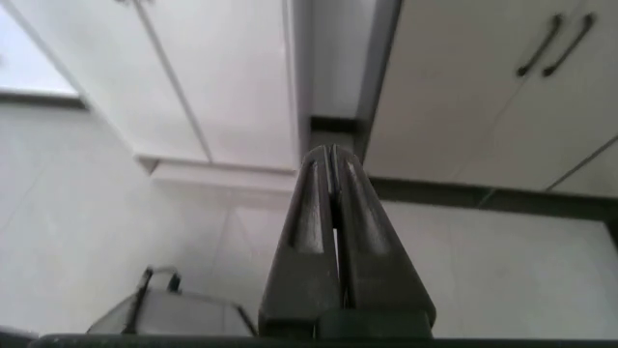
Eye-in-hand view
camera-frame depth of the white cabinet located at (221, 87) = 83.1 cm
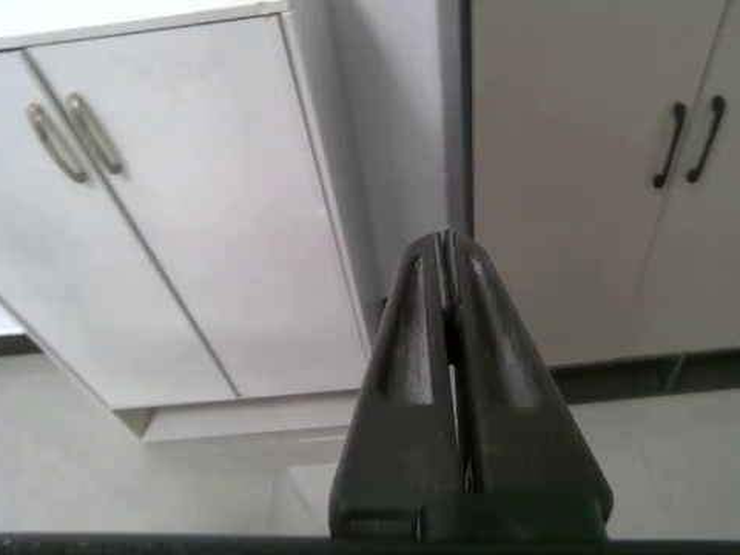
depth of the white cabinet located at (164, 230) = 80.7 cm
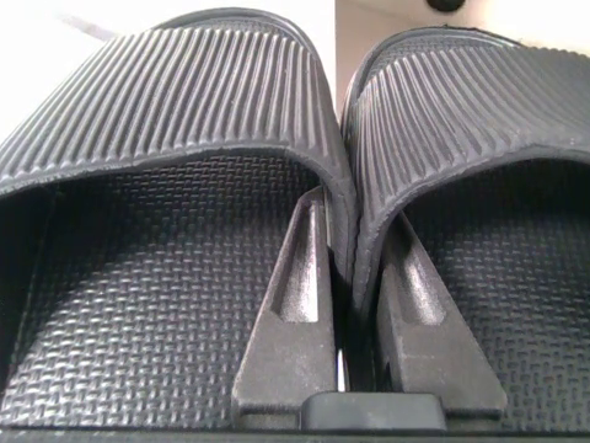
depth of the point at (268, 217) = 12.3 cm
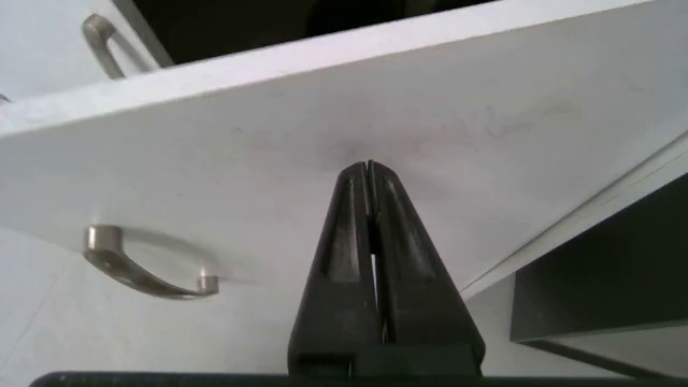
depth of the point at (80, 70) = 25.0 cm
